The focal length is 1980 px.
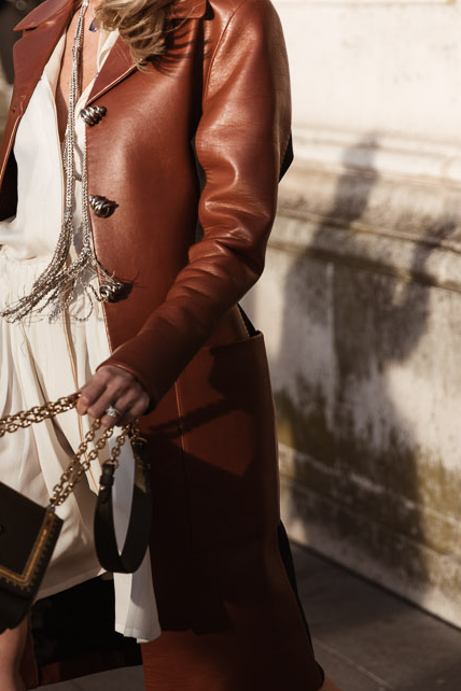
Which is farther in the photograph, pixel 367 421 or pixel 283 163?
pixel 367 421

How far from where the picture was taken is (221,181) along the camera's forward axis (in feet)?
9.79

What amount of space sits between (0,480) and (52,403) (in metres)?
0.14

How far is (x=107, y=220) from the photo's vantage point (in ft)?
9.89

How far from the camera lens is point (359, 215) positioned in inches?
218

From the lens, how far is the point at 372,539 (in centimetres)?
550

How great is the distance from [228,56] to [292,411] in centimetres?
308

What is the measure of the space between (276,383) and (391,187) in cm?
87

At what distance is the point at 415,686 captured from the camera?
4658mm

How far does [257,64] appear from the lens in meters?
2.98

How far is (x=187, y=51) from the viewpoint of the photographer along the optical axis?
2.99 metres

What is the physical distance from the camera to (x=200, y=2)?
2.99 m

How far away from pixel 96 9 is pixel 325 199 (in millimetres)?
2753

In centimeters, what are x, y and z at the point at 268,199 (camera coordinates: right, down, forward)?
(6, -22, 299)

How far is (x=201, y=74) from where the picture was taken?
3.01 meters

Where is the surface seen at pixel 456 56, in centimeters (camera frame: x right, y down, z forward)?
(60, -77, 531)

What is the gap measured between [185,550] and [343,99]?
3.08 meters

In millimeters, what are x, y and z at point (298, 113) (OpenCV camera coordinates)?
(210, -717, 6162)

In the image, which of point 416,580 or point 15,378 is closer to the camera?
point 15,378

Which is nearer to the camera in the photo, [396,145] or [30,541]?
[30,541]

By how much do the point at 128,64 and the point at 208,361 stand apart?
0.47 meters
